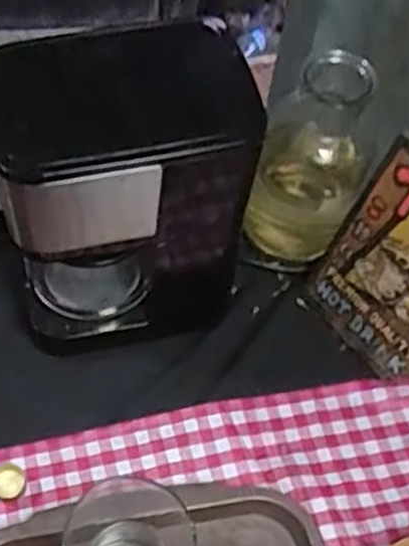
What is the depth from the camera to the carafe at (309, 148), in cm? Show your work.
Opposite edges: (340, 49), (285, 272)
Actual size parallel to the image plane: about 21.4 cm
Apparent size = sqrt((340 - 285)^2 + (272 - 49)^2) = 230 px
Focal length: about 760 px
Distance from the camera = focal length * actual size / apparent size = 760 * 21.4 / 230 = 70.7 cm
